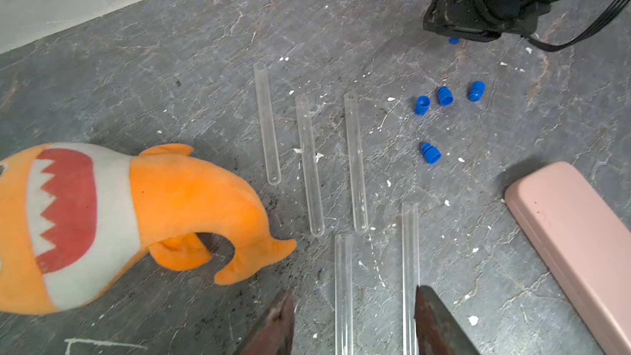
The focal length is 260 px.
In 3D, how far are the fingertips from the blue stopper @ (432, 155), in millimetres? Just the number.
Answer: 205
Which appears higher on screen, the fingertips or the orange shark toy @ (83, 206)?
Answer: the orange shark toy @ (83, 206)
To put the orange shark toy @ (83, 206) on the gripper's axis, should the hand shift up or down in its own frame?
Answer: down
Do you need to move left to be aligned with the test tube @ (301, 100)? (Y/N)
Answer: Y
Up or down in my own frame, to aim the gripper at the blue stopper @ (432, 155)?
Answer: down
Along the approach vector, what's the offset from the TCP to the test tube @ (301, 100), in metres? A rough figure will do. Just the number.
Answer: 0.25
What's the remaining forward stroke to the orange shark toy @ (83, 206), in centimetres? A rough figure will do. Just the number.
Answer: 8
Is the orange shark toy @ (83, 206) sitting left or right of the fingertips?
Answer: left
